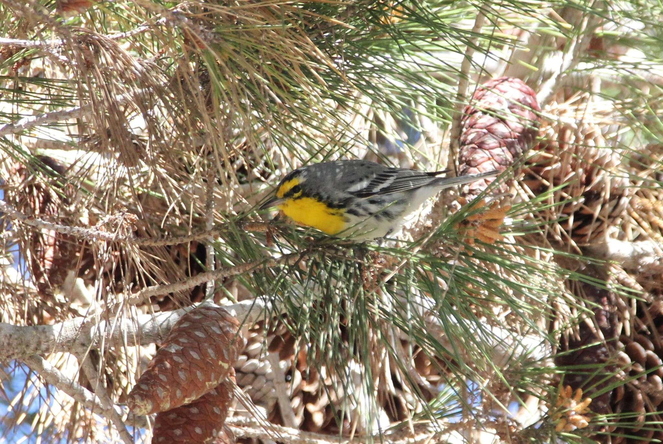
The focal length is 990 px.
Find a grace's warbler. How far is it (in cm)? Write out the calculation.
Location: (358, 196)
Endpoints: (260, 208), (497, 172)
Span in the image = sqrt((497 - 260)^2 + (208 - 172)^2) = 240 px
Real span: about 12.5 cm
Depth = focal length * real span / span in the image = 990 * 12.5 / 240 = 51.6 cm
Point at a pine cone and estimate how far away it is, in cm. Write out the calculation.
Location: (592, 352)
Endpoints: (593, 268), (597, 430)
Span in the image = sqrt((597 - 593)^2 + (430 - 268)^2) = 162 px
Real span: about 8.4 cm
Depth = focal length * real span / span in the image = 990 * 8.4 / 162 = 51.3 cm
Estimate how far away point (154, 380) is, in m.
0.37
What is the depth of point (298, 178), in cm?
48.4
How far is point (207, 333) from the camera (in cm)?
38.9
